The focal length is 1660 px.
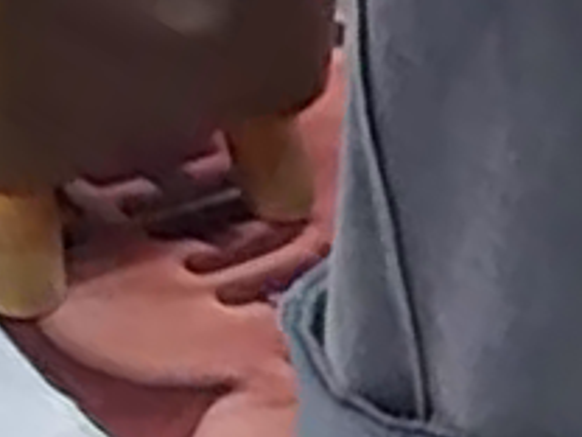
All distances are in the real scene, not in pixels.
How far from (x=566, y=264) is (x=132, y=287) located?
537mm

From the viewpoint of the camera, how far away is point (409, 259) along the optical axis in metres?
0.493

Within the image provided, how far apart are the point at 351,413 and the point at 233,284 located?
459 mm

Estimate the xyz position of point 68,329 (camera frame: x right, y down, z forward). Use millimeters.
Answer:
(-127, 63, 946)

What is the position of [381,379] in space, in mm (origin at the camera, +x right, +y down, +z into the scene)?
(27, 49, 517)

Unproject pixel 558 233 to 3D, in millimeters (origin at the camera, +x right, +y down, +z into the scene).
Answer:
(71, 4, 460)

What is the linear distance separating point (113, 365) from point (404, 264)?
0.453 meters

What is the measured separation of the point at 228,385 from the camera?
895mm

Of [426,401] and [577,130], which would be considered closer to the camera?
[577,130]

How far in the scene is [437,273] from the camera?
1.606 ft

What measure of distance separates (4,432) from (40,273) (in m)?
0.126

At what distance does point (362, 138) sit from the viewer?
47.7 cm

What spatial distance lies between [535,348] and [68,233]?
0.525 m

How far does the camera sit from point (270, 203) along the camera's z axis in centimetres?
103.3

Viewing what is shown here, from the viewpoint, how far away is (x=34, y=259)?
0.943m

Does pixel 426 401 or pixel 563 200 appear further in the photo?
pixel 426 401

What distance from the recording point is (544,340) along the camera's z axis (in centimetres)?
47.4

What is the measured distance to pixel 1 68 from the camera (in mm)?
920

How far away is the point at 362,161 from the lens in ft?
1.582

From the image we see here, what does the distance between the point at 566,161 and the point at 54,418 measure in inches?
18.61
